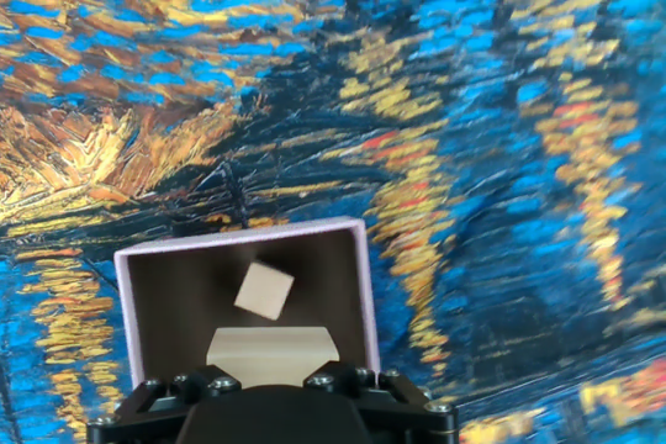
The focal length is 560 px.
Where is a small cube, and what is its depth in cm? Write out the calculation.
Pixel: (267, 284)
Edges: (255, 312), (273, 269)
Span in pixels = √((273 - 255)² + (312 - 269)²) = 47 px
Actual span ≈ 3.1 cm
Distance from the camera = focal length · actual span / span in pixels = 560 · 3.1 / 47 = 36.9 cm
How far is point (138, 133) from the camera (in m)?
0.39
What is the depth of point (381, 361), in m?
0.41
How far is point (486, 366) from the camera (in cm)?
40.9
